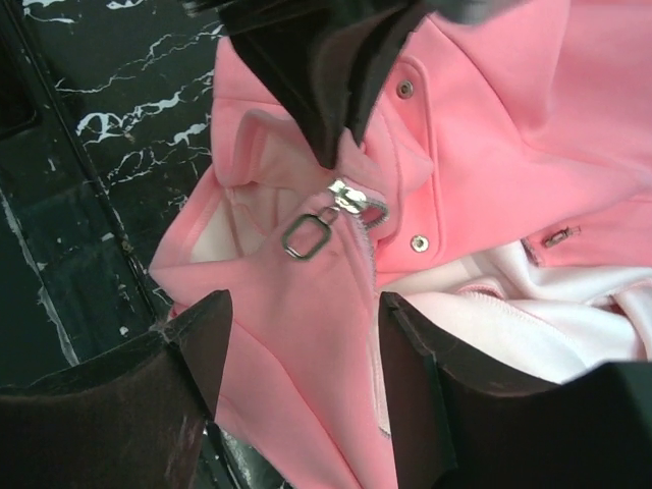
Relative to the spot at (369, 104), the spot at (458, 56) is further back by 15.2 centimeters.
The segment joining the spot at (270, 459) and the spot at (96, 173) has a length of 27.8 centimeters.
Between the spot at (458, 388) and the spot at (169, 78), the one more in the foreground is the spot at (458, 388).
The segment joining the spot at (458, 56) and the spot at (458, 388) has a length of 33.8 centimeters.
